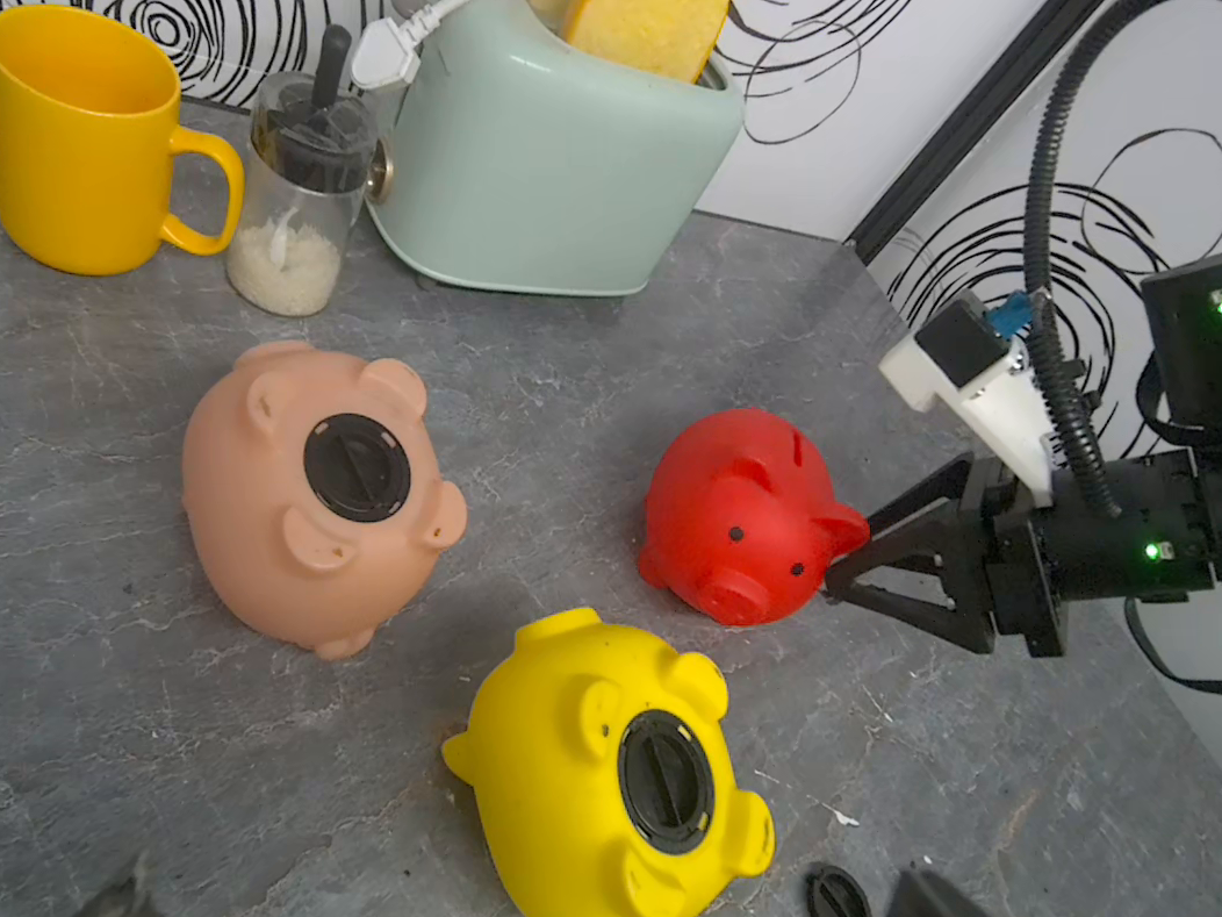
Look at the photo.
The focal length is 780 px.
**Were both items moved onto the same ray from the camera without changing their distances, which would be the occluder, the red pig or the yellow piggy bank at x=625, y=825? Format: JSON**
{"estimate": "the yellow piggy bank"}

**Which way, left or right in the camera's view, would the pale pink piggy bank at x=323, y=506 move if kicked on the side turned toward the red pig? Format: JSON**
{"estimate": "left"}

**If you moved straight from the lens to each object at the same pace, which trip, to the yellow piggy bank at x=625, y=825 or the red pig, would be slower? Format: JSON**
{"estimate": "the red pig"}

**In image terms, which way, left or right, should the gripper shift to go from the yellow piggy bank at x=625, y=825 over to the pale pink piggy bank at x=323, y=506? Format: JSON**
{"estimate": "left"}

